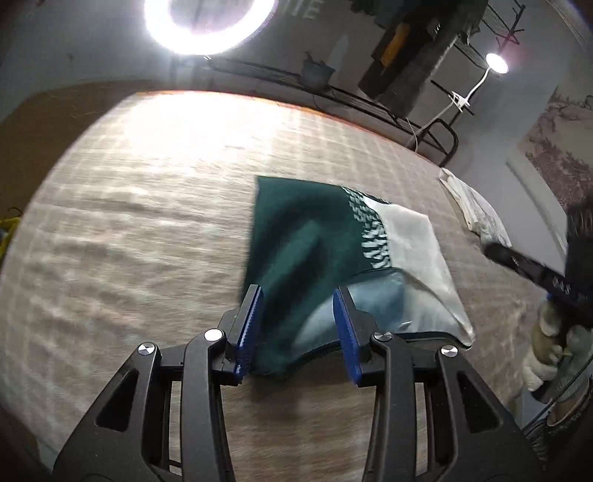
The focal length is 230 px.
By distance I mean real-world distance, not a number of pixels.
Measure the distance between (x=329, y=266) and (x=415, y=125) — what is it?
4.467 feet

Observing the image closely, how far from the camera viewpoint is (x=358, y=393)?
16.0 cm

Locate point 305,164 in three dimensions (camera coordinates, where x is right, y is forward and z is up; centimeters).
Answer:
(1.2, 32.4, 10.3)

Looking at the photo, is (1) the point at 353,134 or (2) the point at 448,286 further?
(1) the point at 353,134

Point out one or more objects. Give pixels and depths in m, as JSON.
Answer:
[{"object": "white folded cloth", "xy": [474, 211], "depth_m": 0.407}, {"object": "beige checked bed cover", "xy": [148, 222], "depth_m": 0.196}, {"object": "black metal rail", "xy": [333, 92], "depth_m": 0.929}]

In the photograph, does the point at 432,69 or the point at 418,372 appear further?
the point at 432,69

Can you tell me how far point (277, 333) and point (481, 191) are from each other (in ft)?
5.123

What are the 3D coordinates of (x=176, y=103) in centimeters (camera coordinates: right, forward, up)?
(-23.6, 34.5, 25.5)

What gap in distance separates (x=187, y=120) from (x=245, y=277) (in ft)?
0.961

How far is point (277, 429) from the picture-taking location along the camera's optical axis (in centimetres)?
12.6

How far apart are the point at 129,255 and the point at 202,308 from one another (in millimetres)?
87

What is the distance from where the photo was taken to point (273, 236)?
22.2cm

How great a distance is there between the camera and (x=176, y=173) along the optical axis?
0.244m

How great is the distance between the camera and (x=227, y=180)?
10.28 inches

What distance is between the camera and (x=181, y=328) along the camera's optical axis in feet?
0.503

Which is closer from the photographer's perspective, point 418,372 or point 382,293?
point 418,372

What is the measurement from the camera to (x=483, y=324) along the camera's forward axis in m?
0.252

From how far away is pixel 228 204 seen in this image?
0.240 m
